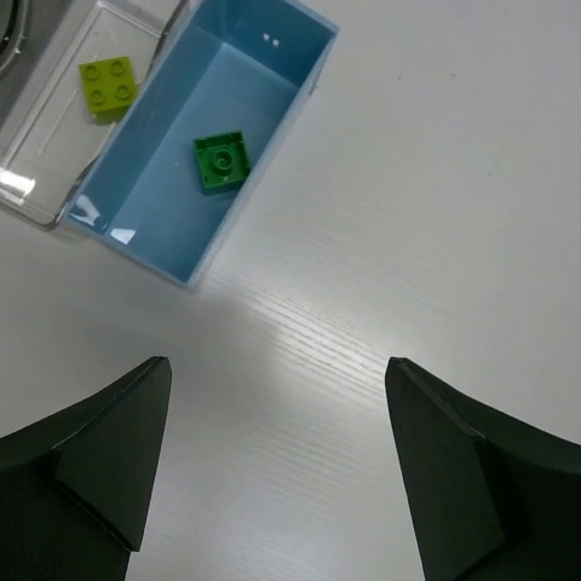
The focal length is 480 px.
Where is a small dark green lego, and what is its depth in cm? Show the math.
Location: (222, 154)
Endpoints: (216, 135), (230, 187)
Size in the image = √((230 − 216)² + (187 − 135)²) = 54 px
Actual size ≈ 3.5 cm
Depth = focal length × actual size / size in the image = 480 × 3.5 / 54 = 31.1 cm
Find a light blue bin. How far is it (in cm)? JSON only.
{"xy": [241, 67], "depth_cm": 32.5}
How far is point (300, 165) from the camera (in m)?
0.331
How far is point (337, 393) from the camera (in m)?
0.328
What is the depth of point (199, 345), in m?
0.318
